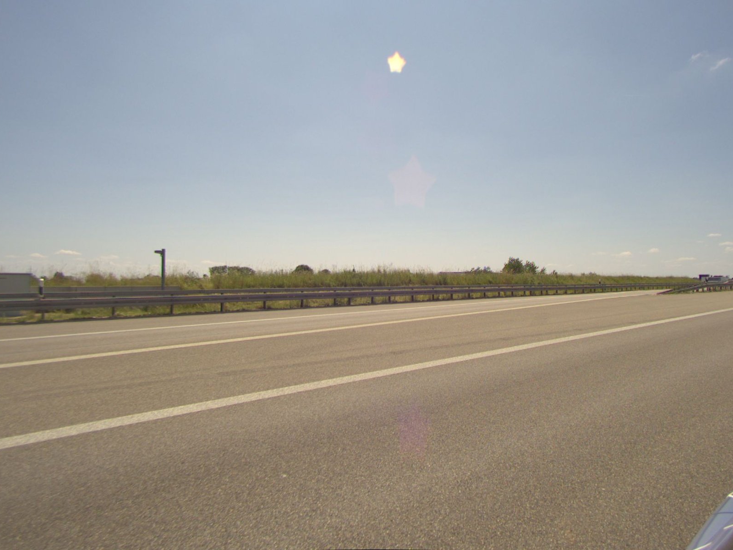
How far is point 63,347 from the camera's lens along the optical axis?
8.68 metres

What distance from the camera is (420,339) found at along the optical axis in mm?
9748

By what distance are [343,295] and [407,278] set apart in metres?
9.16

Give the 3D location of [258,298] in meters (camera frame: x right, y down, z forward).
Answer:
(-4.61, 0.98, 19.64)

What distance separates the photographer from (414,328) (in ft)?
38.4

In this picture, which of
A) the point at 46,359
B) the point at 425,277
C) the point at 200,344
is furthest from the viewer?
the point at 425,277

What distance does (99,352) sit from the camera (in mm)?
8058

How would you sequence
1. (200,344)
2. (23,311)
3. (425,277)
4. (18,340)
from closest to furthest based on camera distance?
1. (200,344)
2. (18,340)
3. (23,311)
4. (425,277)

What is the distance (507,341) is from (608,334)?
2.99 m

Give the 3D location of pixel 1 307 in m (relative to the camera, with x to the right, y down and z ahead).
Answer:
(-10.82, 0.93, 13.77)

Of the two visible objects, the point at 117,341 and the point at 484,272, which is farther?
the point at 484,272

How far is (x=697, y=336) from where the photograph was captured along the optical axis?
1058 cm

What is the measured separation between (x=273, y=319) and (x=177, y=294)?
511 cm

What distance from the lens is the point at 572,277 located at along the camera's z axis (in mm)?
51386

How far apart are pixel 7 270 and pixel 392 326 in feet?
54.0

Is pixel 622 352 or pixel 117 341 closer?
pixel 622 352

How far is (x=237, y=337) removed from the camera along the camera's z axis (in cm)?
991

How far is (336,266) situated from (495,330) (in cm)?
1680

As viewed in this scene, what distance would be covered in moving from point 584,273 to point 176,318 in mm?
57189

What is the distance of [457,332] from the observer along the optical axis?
35.8ft

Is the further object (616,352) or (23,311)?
(23,311)

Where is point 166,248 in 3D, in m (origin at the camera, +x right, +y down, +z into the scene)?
(-8.48, -1.08, 19.46)

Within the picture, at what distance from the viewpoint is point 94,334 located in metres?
10.7
